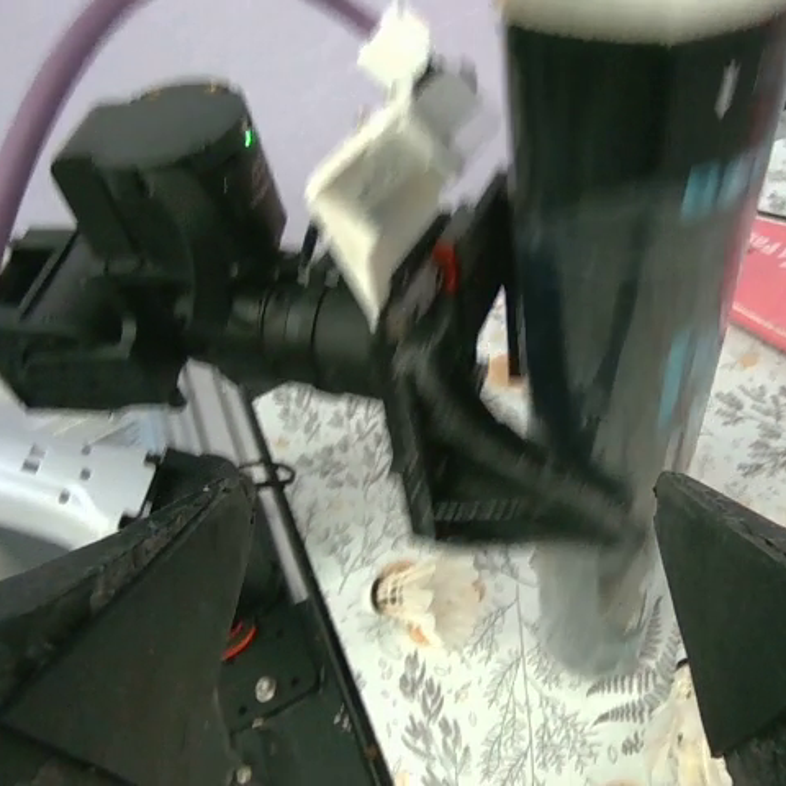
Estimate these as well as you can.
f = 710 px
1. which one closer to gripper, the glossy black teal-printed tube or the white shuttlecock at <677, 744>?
The glossy black teal-printed tube sits closer.
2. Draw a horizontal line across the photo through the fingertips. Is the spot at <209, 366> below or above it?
In the photo, the spot at <209, 366> is above the fingertips.
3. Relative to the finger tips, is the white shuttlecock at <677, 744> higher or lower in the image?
The white shuttlecock at <677, 744> is lower in the image.
